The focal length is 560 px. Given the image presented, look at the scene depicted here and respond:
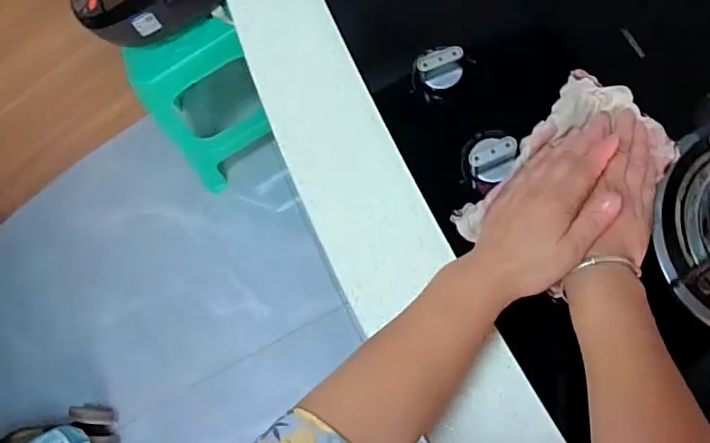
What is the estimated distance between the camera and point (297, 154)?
520mm

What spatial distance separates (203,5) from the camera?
40.91 inches

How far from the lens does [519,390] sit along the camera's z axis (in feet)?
1.379

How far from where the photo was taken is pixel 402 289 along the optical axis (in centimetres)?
46.2

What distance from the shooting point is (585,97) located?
0.446 meters

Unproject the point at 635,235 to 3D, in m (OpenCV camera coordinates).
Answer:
(0.217, 0.012, 0.394)

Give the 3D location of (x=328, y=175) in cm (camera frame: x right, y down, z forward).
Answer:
(-2.5, -4.1, 50.5)

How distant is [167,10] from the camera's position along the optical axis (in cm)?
106.0

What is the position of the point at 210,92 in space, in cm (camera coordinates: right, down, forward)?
(-42.6, -34.8, 152.0)

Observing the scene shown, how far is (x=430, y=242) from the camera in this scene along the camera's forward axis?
1.531 feet

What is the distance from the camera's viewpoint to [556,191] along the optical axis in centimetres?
39.5

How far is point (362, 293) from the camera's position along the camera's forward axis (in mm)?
473
